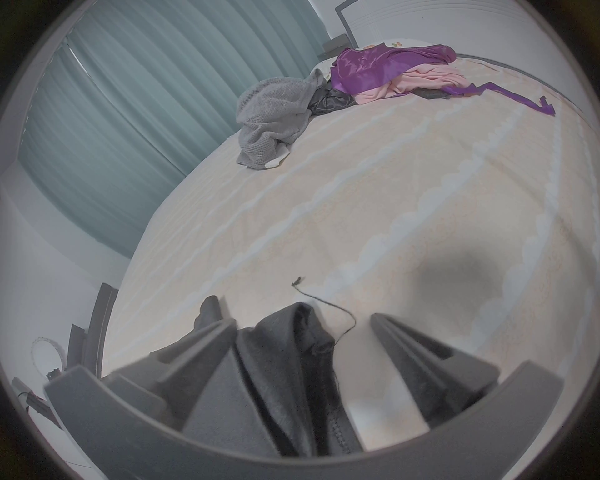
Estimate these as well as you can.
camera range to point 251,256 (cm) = 15.6
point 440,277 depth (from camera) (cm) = 7.3
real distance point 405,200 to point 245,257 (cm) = 15.2
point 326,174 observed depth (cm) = 16.8
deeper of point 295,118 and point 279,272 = point 295,118
